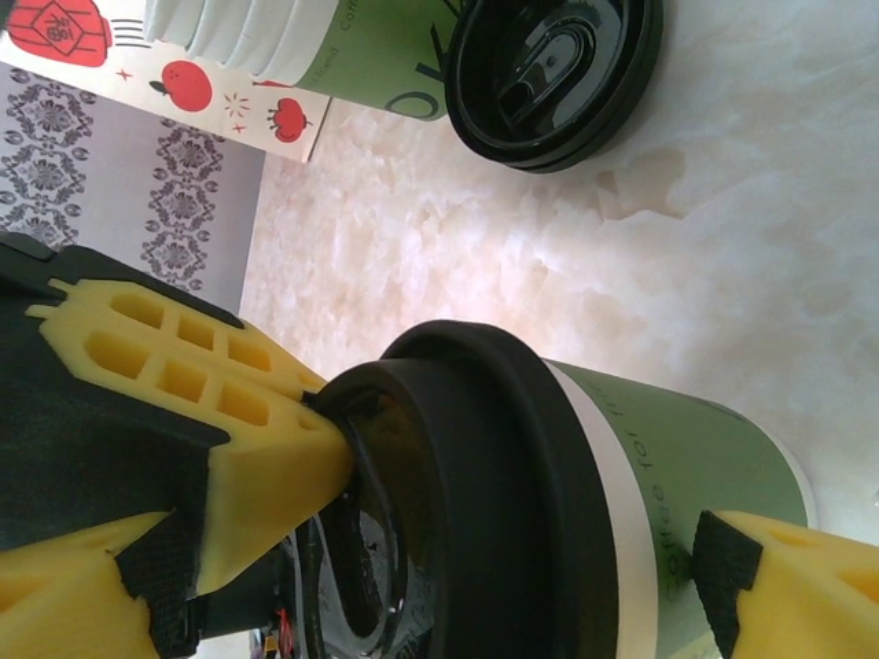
(1) In the camera image, does the loose black lid fail to be on the gripper's left?
Solution: yes
(2) Nudging the cup so it sits further from the image's vertical centre line means moving it which way, right or left?
Solution: right
(3) If the true camera distance of the loose black lid were mistakenly recorded as the distance of the cup, would the recorded value for the cup be too high or too low?
Solution: too high
(4) Should a centred tool travel away from or towards the left side of the frame to grab the cup?
Solution: away from
(5) If only the gripper can be moved, which way, left or right, should it go in the camera image to line up with the loose black lid?
Solution: right
